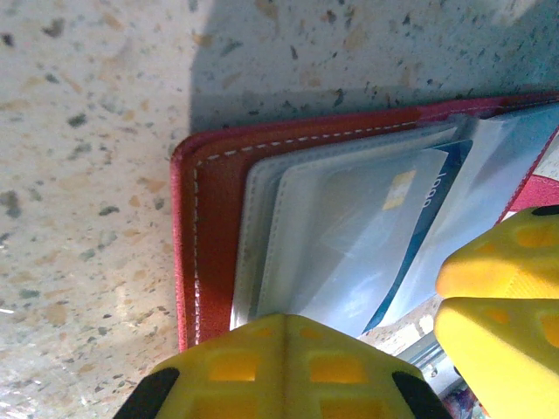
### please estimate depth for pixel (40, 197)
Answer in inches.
1.9 in

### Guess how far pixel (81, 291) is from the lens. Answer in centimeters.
6.2 cm

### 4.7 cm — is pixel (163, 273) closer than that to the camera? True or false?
false

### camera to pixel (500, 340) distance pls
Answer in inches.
3.2 in

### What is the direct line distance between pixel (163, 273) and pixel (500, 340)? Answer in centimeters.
8.0 cm

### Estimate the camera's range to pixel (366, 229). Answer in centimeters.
8.9 cm

